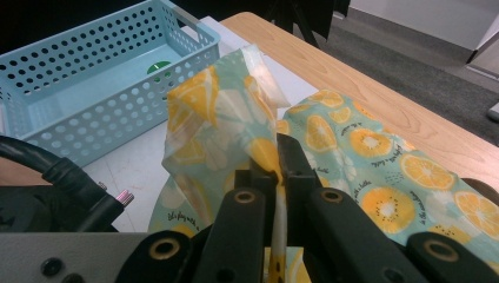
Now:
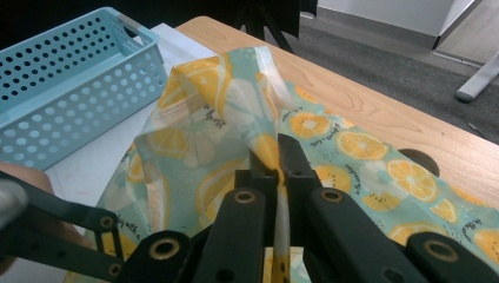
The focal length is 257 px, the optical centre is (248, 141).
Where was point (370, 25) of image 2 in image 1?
[402, 31]
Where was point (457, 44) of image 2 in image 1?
[493, 60]
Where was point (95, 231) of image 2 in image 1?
moved
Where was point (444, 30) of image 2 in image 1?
[481, 44]
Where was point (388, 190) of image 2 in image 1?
[458, 224]
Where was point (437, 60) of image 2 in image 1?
[470, 75]
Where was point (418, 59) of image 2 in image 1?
[450, 72]
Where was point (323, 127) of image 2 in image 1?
[384, 147]
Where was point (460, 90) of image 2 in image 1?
[493, 109]
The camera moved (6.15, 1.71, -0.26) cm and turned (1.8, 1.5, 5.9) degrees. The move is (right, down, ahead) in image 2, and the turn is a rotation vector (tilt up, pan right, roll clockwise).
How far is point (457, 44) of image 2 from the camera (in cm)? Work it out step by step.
Same point in image 1: (493, 60)
Lens distortion: small
Corrected for the turn = (493, 60) rotated by (-1.8, -1.5, -5.9) degrees = (469, 47)
Shift in x = 469 - 457 = 12 px
Pixels from centre = 469 - 248 = 221 px
Depth = (focal length * move right - pixels from centre * move ahead) / shift = (257 * 6.15 - 221 * (-0.26)) / 12 = (1580.55 - (-57.46)) / 12 = 1638.01 / 12 = 136.5 cm
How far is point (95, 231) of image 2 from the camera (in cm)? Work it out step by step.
Same point in image 1: it moved, so can't triangulate
Depth by eye ~ 12.2 cm
